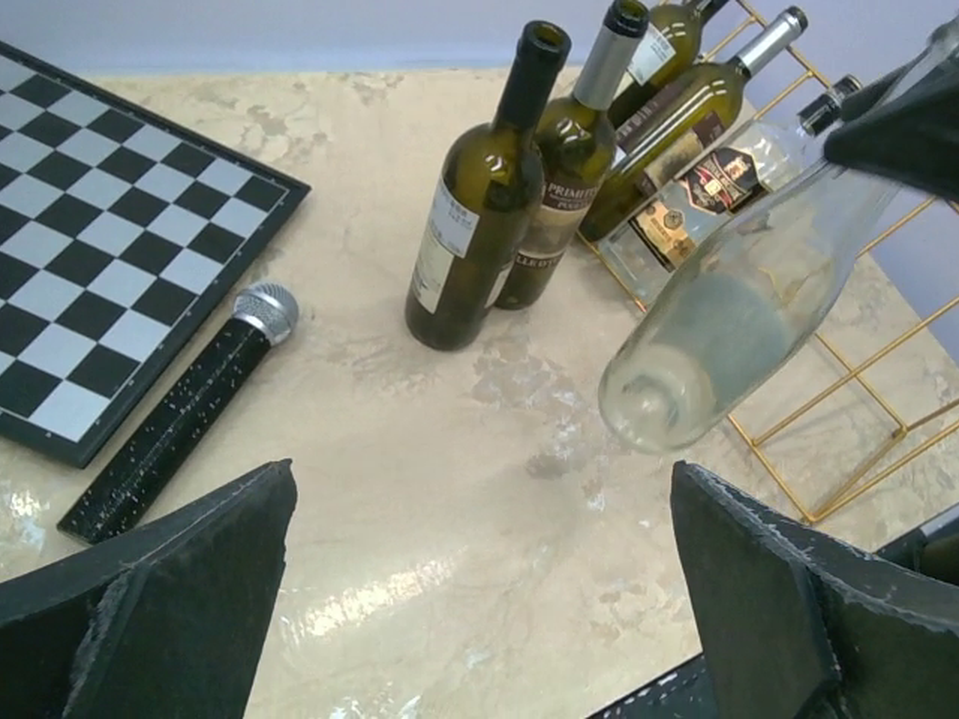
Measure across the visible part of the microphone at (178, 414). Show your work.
True size ≈ 3.6 cm
Edges: (162, 401), (203, 434)
Size in pixels = √((203 − 162)² + (434 − 401)²) = 53 px
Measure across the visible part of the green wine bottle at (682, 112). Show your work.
True size ≈ 7.0 cm
Edges: (663, 91), (709, 143)
Size in pixels = √((709 − 663)² + (143 − 91)²) = 69 px
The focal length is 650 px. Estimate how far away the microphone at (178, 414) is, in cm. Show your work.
Distance = focal length × true size / size in pixels = 650 × 3.6 / 53 = 44.2 cm
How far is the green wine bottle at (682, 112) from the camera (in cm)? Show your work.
Distance = focal length × true size / size in pixels = 650 × 7.0 / 69 = 65.9 cm
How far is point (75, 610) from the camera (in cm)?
6.7
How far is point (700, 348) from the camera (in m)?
0.355
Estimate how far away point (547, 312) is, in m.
0.644
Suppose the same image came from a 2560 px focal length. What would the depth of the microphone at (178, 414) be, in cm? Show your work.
Distance = focal length × true size / size in pixels = 2560 × 3.6 / 53 = 173.9 cm
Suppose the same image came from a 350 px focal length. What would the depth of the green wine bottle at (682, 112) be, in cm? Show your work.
Distance = focal length × true size / size in pixels = 350 × 7.0 / 69 = 35.5 cm
